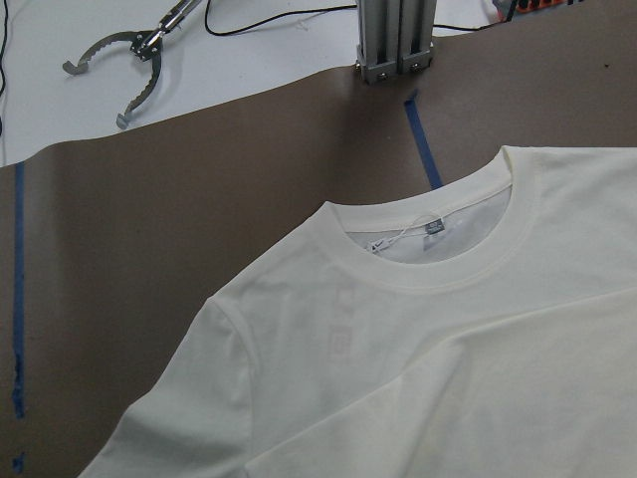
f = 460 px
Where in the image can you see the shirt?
(448, 378)
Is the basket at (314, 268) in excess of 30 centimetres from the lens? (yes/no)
no basket in this image
